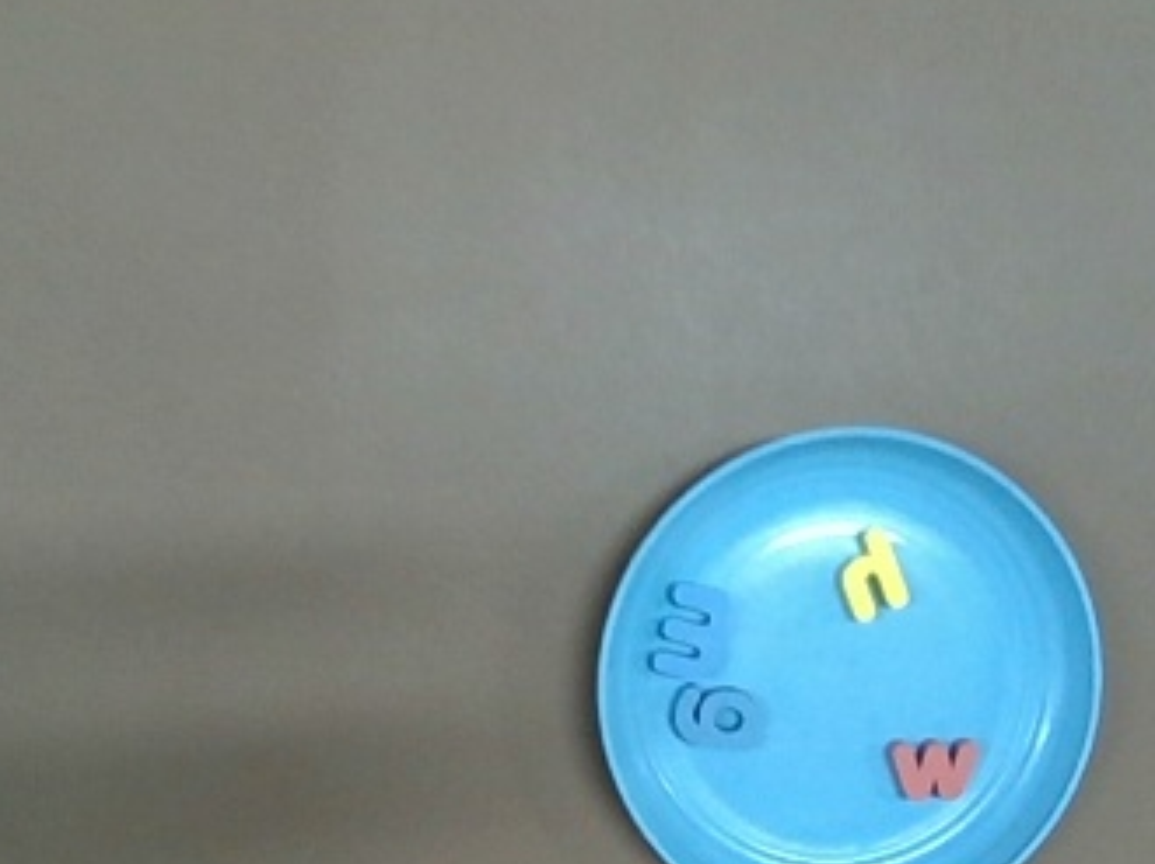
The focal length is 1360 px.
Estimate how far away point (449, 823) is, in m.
0.532
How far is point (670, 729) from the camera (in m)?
0.533
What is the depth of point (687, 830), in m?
0.528
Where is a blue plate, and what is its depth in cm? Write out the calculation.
Pixel: (852, 669)
Edge pixels: (600, 683), (1100, 683)
Apparent size = 1100 - 600 = 500 px
Real size ~ 19.7 cm
Distance = focal length * real size / apparent size = 1360 * 19.7 / 500 = 53.6 cm
